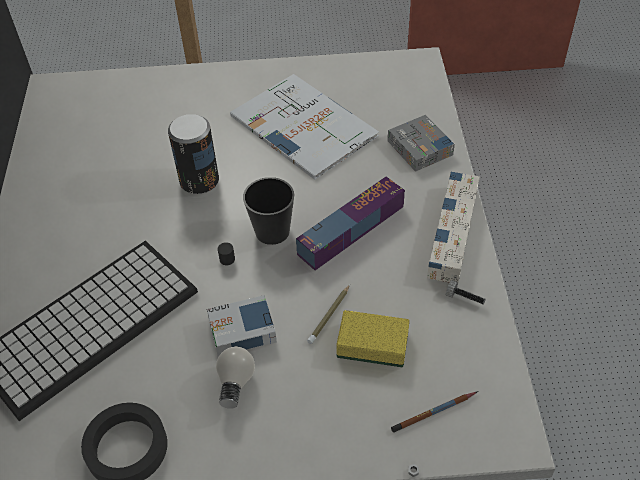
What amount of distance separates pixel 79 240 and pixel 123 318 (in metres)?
0.190

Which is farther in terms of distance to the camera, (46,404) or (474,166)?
(474,166)

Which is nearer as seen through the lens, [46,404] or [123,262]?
[46,404]

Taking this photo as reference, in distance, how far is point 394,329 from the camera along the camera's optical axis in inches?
43.52

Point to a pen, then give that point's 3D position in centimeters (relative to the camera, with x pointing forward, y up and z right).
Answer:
[431,412], at (105.1, -22.6, 14.6)

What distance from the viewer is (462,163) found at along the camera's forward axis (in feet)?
4.445

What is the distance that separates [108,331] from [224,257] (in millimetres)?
201

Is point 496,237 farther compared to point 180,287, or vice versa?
point 496,237

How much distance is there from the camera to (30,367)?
3.608 feet

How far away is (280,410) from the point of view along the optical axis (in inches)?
42.00

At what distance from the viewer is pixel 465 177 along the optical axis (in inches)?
50.46

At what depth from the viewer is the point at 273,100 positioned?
1.457 metres

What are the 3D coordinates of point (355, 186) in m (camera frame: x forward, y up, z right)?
(1.327, 0.088, 0.059)

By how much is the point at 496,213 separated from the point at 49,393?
53.13 inches

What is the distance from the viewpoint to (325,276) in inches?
47.58

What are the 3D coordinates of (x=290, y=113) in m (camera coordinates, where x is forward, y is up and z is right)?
(1.433, 0.226, -0.053)

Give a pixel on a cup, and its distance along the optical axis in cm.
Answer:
(270, 201), 125.8 cm

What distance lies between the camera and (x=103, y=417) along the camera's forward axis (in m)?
1.040

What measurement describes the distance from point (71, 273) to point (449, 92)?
0.739 m
